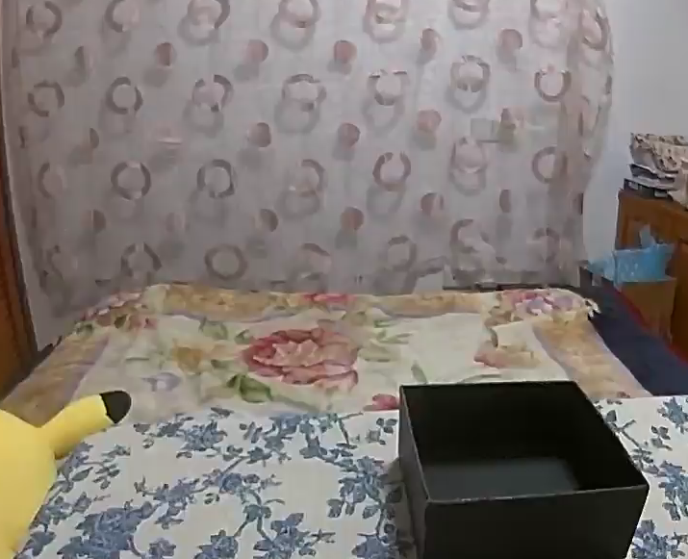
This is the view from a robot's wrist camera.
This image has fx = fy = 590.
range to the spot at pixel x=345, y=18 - 2.055 m
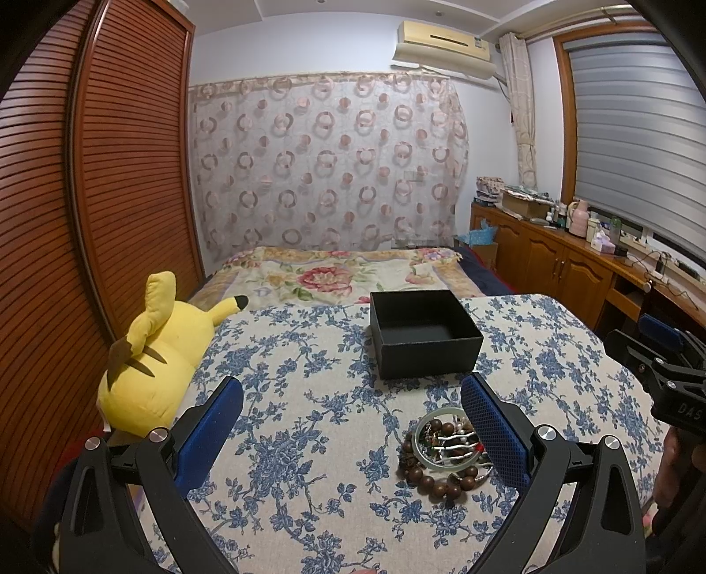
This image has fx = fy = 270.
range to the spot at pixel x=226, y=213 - 2.017 m
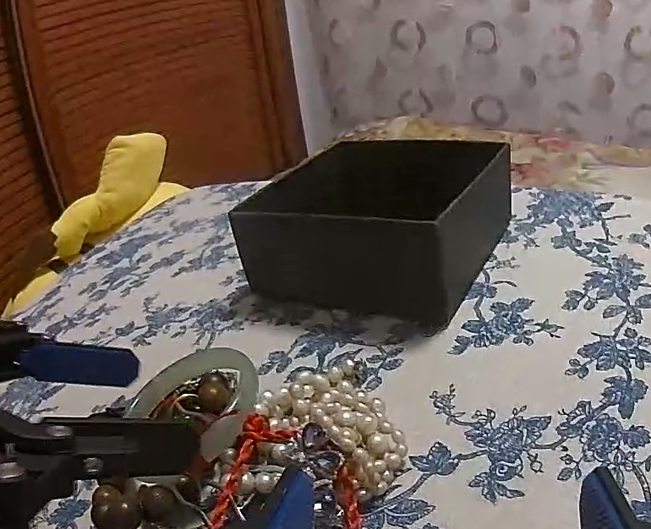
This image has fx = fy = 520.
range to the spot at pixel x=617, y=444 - 0.164 m
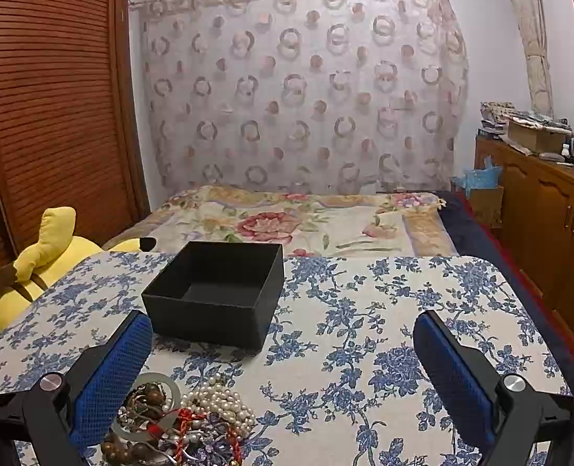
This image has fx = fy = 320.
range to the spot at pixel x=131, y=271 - 0.472 m
